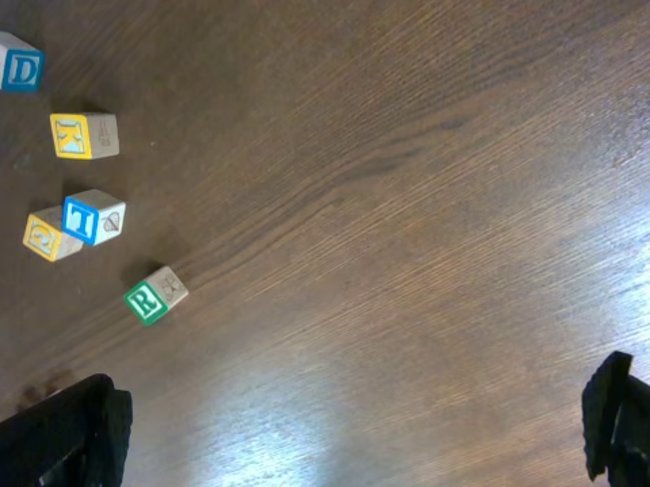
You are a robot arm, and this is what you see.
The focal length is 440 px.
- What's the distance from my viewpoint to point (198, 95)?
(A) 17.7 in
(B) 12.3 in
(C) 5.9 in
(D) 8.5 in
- B
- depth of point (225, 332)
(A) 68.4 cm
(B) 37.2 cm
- B
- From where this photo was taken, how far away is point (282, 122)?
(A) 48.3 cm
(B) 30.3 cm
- B
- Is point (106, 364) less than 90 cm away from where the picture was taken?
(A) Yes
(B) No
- A
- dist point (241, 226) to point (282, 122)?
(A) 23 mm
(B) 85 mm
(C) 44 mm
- B
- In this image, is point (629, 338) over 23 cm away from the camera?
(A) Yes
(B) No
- A
